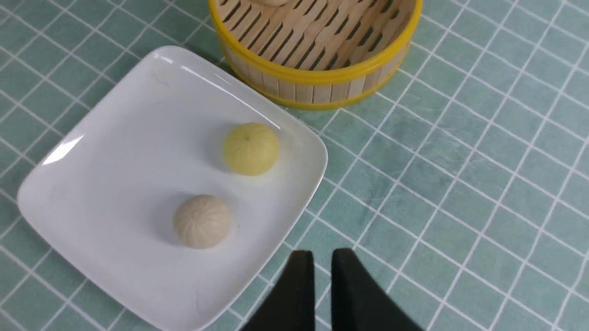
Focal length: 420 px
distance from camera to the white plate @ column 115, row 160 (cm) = 44.7
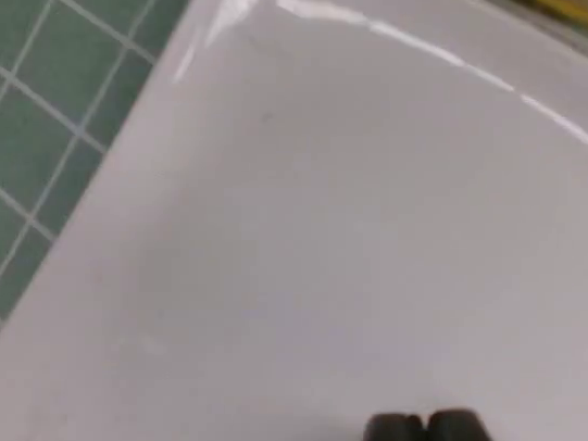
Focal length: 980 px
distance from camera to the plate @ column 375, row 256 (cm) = 33.2
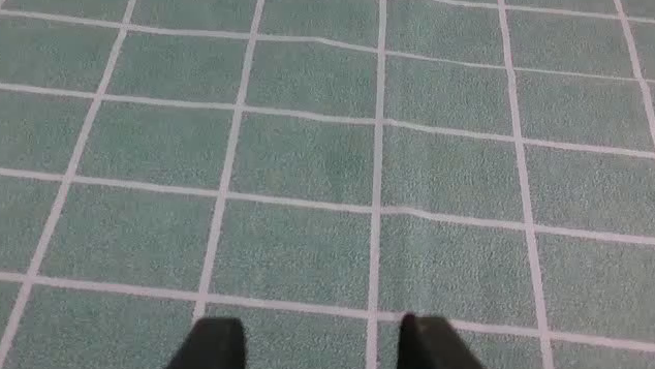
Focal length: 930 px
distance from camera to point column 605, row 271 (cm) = 28.4
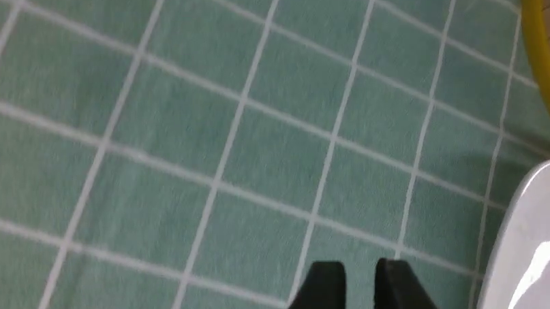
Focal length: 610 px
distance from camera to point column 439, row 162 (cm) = 31.9
